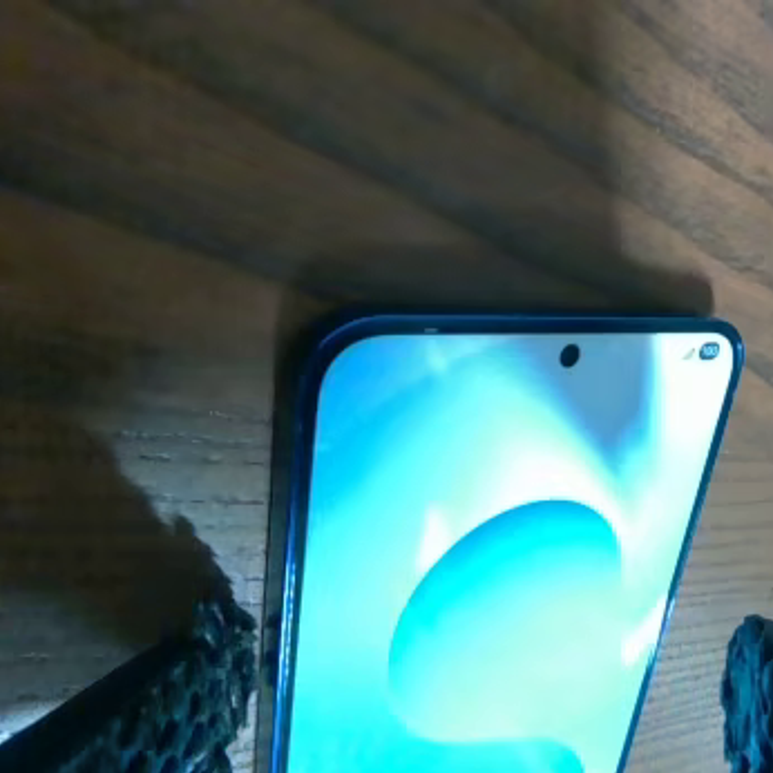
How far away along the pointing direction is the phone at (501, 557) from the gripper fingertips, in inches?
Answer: about 0.6 in
